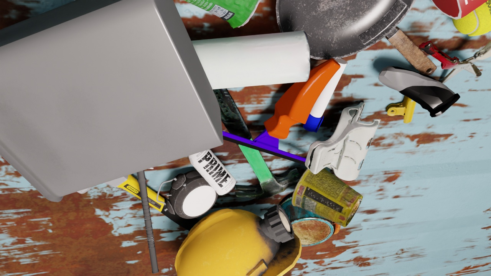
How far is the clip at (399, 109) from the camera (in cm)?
64.3
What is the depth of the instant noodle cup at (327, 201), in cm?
67.2
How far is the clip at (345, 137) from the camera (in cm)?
60.8
